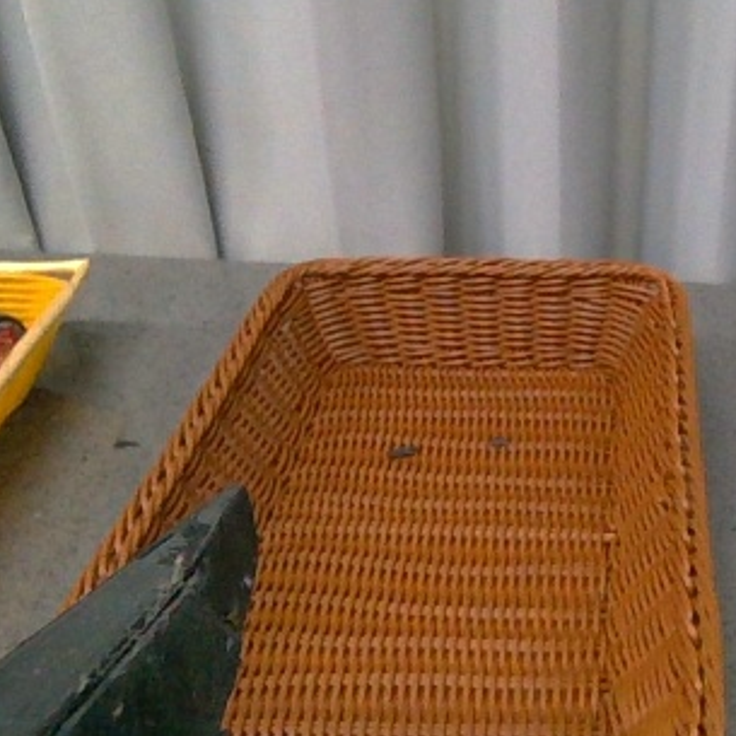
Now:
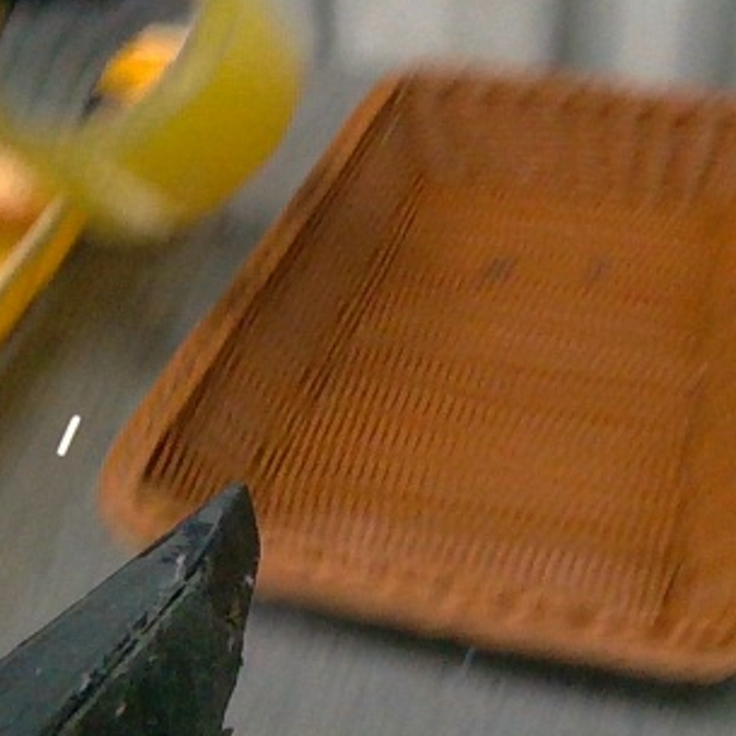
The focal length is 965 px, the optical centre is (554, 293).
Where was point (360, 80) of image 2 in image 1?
[253, 286]
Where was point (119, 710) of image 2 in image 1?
on the gripper
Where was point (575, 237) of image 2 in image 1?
[477, 412]
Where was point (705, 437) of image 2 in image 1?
[621, 599]
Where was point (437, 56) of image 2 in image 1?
[329, 248]
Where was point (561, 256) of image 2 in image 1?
[464, 433]
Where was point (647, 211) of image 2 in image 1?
[545, 377]
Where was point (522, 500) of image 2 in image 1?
[444, 691]
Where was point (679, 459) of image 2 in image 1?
[598, 625]
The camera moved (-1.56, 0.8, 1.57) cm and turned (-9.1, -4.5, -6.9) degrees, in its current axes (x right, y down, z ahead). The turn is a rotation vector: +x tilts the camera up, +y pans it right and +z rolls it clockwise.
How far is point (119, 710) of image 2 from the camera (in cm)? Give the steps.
Match in image 1: it moves with the camera, so can't triangulate
Depth by eye ≈ 7.7 cm
